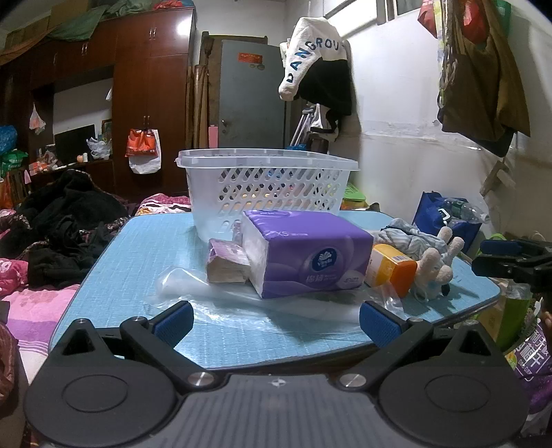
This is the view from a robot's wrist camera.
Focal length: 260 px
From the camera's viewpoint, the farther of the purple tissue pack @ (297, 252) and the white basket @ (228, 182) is the white basket.
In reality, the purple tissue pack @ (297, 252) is 13 cm wide.
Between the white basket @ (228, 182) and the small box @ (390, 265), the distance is 23 cm.
